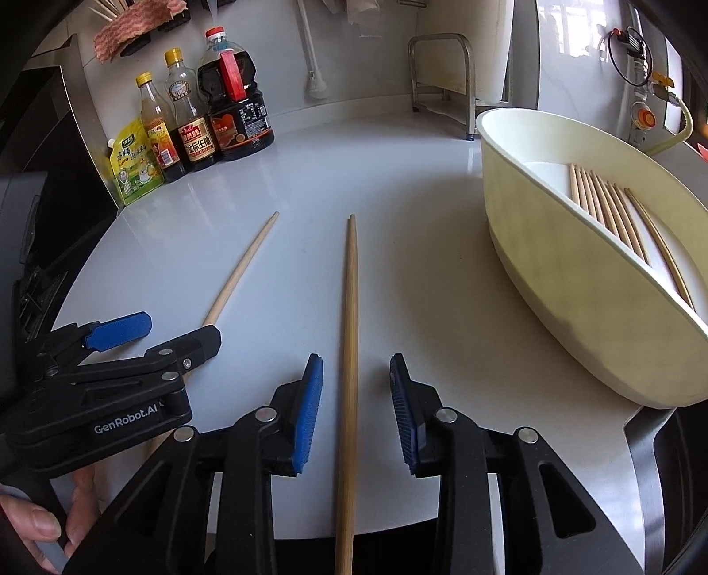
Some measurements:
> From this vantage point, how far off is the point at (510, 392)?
11.0 centimetres
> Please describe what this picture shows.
The picture shows black grippers with blue pads over a pale kitchen counter on which wooden sticks lie, with a cream basin holding more sticks to the right and condiment containers at the back.
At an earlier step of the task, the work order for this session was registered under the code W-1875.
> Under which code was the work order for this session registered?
The work order was registered under the code W-1875.
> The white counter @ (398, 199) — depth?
22.2 centimetres
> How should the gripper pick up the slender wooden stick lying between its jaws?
It should close its jaws gently around the middle of the stick and lift it without bending it.
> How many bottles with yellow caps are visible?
Two bottles
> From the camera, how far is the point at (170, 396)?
8.2 centimetres
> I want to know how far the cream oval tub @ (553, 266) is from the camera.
9.2 centimetres
